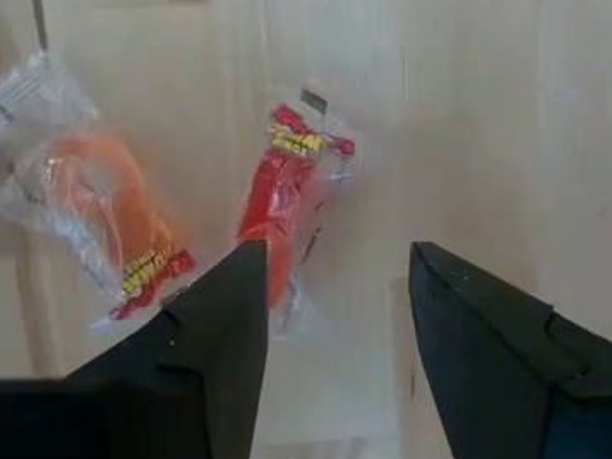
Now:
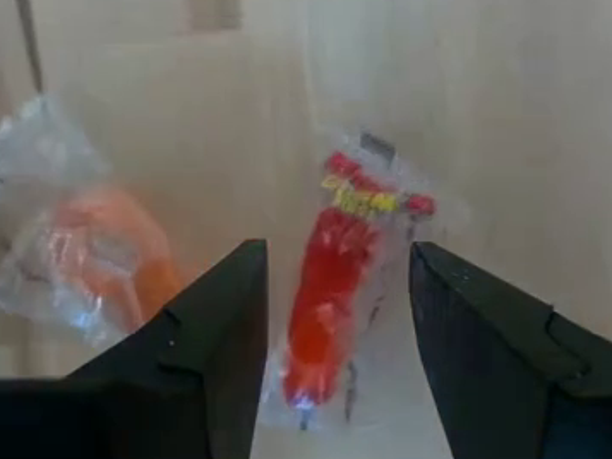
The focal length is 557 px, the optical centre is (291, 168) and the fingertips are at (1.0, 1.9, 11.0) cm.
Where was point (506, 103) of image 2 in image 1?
[428, 72]
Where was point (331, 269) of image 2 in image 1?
[272, 196]
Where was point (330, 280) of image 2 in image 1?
[270, 204]
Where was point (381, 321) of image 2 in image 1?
[319, 251]
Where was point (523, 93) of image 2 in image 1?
[443, 64]
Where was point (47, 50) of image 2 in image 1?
[50, 15]
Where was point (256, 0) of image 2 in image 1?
out of view
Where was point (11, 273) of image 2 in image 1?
[14, 189]
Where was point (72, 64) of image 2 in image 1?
[71, 27]
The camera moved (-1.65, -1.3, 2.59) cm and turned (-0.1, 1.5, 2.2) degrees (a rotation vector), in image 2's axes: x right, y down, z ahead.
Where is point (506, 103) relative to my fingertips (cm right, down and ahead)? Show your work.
Match in image 1: (428, 72)
Lens distortion: small
With the camera's turn undone = (428, 72) rotated by (0.1, -1.5, -2.2) degrees = (409, 67)
Parallax in x = 409 − 506 = -97 px
Pixels from centre = 409 − 291 = 118 px
Depth = (focal length × move right − pixels from centre × move ahead) / parallax = (557 × (-1.65) − 118 × 2.59) / (-97) = (-919.05 − 305.62) / (-97) = -1224.67 / (-97) = 12.6 cm
Right of the camera = (x − centre x) × depth / focal length = (506 − 291) × 12.6 / 557 = 4.9 cm
Down from the camera = (y − centre y) × depth / focal length = (103 − 168) × 12.6 / 557 = -1.5 cm
Offset = (right, down, depth) − fingertips = (4.9, -1.5, 12.6) − (1.0, 1.9, 11.0) = (3.9, -3.4, 1.6) cm
Would the fingertips close on that exact spot? no
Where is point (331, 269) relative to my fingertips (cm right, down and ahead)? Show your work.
Match in image 1: (272, 196)
Lens distortion: small
With the camera's turn undone = (272, 196) rotated by (0.1, -1.5, -2.2) degrees = (258, 196)
Parallax in x = 258 − 331 = -73 px
Pixels from centre = 258 − 291 = -33 px
Depth = (focal length × move right − pixels from centre × move ahead) / parallax = (557 × (-1.65) − (-33) × 2.59) / (-73) = (-919.05 − (-85.47)) / (-73) = -833.58 / (-73) = 11.4 cm
Right of the camera = (x − centre x) × depth / focal length = (331 − 291) × 11.4 / 557 = 0.8 cm
Down from the camera = (y − centre y) × depth / focal length = (269 − 168) × 11.4 / 557 = 2.1 cm
Offset = (right, down, depth) − fingertips = (0.8, 2.1, 11.4) − (1.0, 1.9, 11.0) = (-0.2, 0.2, 0.4) cm
Would the fingertips close on that exact spot? yes
